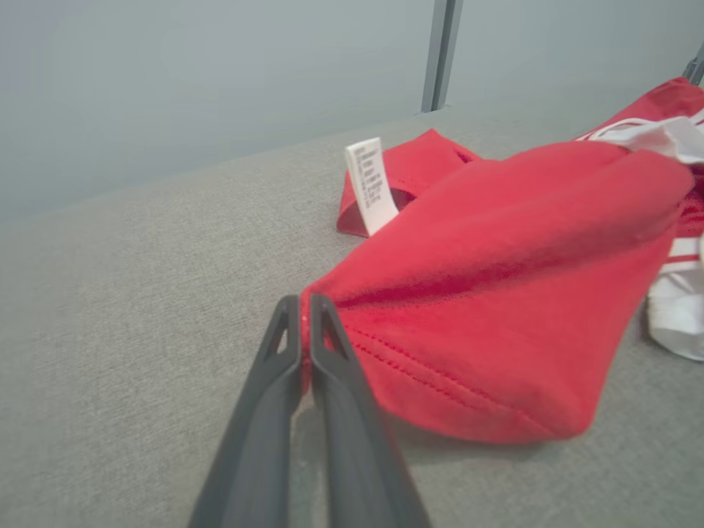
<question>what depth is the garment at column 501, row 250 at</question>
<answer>5.0 in</answer>
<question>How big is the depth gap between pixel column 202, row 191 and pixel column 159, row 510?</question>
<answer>6.5 in</answer>
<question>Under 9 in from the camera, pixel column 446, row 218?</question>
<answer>yes</answer>
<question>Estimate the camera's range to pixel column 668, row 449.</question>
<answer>5.6 in</answer>
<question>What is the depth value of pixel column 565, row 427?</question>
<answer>4.6 in</answer>
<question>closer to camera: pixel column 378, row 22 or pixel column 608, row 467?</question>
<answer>pixel column 608, row 467</answer>
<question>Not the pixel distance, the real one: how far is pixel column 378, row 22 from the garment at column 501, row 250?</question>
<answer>23.6 in</answer>
